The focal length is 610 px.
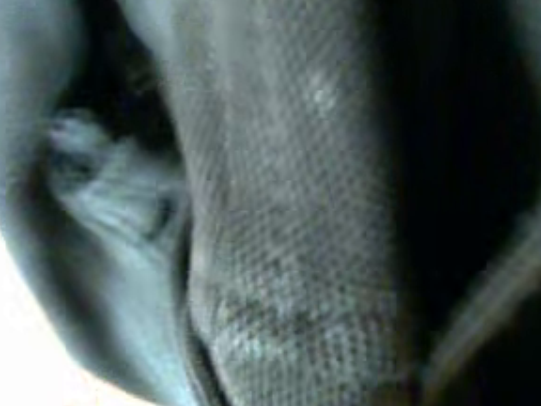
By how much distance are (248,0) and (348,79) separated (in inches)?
0.70

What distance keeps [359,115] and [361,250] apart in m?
0.018

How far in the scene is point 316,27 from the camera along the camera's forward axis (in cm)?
8.1

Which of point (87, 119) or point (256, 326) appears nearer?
point (256, 326)

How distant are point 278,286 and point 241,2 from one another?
0.129 ft

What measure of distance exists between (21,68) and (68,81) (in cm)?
1.2

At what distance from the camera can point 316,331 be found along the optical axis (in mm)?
82

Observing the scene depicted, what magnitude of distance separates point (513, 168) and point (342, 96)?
0.033 metres

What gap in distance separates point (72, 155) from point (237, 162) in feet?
0.332

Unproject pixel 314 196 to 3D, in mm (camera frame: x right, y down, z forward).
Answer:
(6, -1, 83)

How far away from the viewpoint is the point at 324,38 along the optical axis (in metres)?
0.081

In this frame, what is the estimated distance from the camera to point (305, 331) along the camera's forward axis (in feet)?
0.271

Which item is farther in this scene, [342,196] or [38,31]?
[38,31]

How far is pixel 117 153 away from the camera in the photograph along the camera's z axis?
169 millimetres

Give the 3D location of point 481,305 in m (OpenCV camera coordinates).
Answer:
(0.032, 0.016, 0.090)

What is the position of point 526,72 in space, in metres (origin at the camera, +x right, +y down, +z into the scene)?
(0.039, -0.020, 0.088)

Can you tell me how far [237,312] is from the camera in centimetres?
8.7

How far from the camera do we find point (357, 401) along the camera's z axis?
79 mm

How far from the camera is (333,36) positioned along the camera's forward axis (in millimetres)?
81

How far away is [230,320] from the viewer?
87mm
